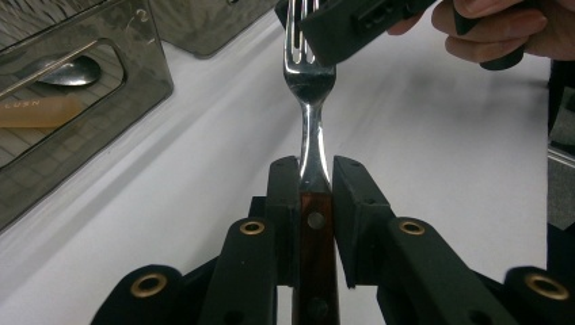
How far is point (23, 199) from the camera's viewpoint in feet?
0.500

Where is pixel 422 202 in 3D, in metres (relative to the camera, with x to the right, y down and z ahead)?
(0.083, 0.024, 0.180)

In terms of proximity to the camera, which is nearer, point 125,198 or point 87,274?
point 87,274

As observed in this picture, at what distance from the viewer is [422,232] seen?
6.7 cm

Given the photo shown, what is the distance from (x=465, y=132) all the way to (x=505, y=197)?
5.4 centimetres

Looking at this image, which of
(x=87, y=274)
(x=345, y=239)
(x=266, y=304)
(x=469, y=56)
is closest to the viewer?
(x=266, y=304)

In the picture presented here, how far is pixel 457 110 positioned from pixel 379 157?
3.43 inches

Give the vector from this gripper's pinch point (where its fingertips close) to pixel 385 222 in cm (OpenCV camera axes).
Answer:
(1.4, 0.7, -4.1)

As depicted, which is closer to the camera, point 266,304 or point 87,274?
point 266,304

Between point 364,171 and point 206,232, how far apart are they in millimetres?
102

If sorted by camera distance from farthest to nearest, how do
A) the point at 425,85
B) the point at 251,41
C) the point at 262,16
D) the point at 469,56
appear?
the point at 262,16 > the point at 251,41 > the point at 425,85 > the point at 469,56

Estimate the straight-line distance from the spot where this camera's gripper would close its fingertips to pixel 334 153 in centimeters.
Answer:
8.6

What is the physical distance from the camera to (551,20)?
0.177 m

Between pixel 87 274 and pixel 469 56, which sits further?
pixel 469 56

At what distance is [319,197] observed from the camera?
0.092 m

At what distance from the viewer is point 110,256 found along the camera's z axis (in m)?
0.149

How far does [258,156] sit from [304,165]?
9.7cm

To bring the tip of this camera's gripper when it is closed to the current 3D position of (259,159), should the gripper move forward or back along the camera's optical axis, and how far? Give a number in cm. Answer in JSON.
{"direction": "forward", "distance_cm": 7.6}

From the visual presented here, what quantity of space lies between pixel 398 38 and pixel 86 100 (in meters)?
0.265

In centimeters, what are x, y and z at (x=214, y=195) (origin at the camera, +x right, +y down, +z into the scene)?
(-4.3, 1.9, 17.3)

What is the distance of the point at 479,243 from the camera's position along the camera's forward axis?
6.59 inches

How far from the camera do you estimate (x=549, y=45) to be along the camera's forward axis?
0.186 metres

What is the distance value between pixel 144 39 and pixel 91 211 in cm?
10.4

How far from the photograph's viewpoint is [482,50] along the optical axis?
191mm

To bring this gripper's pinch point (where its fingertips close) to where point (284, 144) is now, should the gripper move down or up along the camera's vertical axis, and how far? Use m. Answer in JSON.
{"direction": "up", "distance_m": 0.020}

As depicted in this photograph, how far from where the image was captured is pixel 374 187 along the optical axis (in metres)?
0.083

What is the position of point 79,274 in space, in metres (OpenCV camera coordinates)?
(-0.102, 0.055, 0.143)
